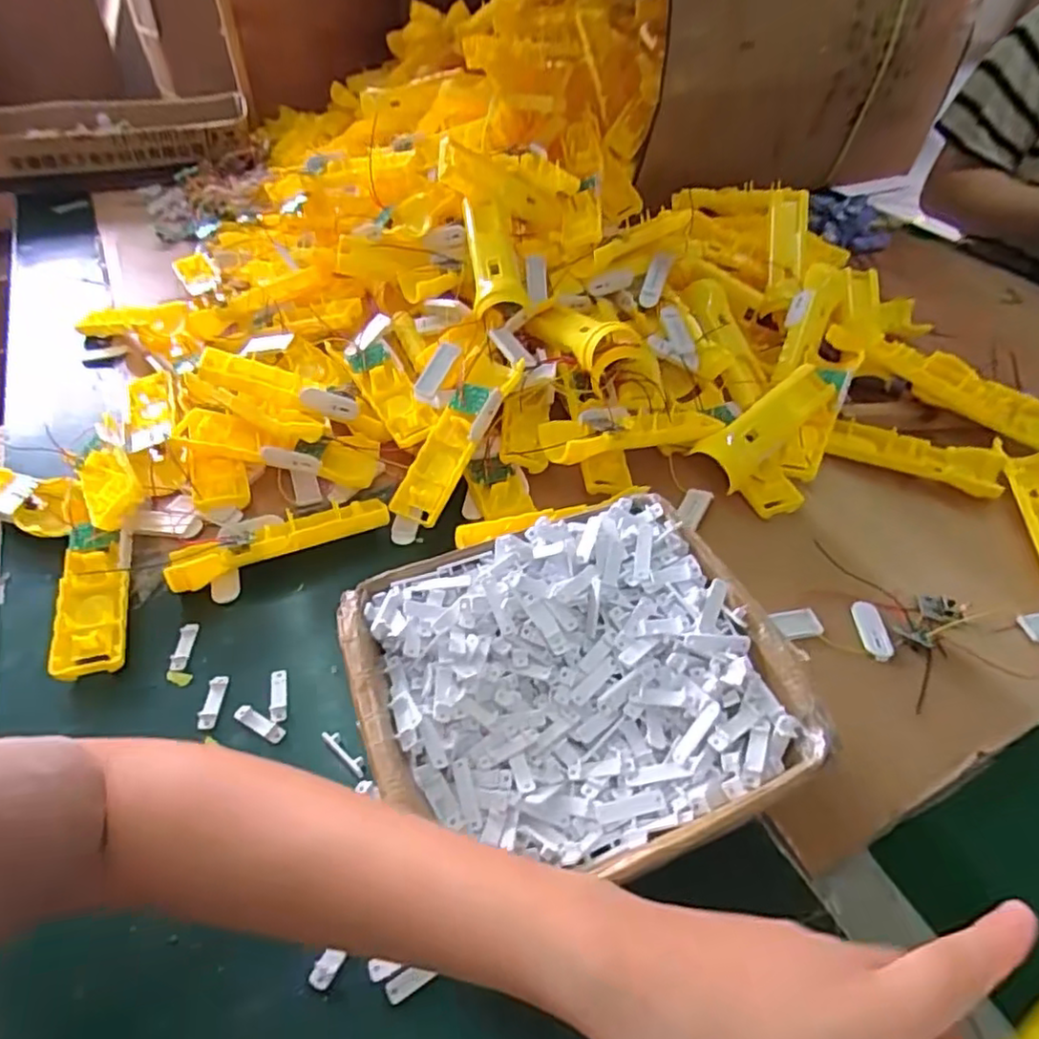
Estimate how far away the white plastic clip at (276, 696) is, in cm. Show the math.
Edges: (280, 670), (277, 723)
Real size ≈ 3.5 cm
Apparent size = √((280 - 277)² + (723 - 670)²) = 53 px
Focal length ≈ 640 px
Depth = focal length · real size / apparent size = 640 · 3.5 / 53 = 42.3 cm
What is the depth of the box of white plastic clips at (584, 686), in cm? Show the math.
Edges: (373, 779), (780, 634)
Real size ≈ 25.8 cm
Apparent size = √((780 - 373)² + (779 - 634)²) = 432 px
Depth = focal length · real size / apparent size = 640 · 25.8 / 432 = 38.2 cm
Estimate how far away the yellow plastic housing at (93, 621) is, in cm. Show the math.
Edges: (94, 549), (85, 677)
Real size ≈ 9.1 cm
Apparent size = √((94 - 85)² + (677 - 549)²) = 128 px
Depth = focal length · real size / apparent size = 640 · 9.1 / 128 = 45.5 cm
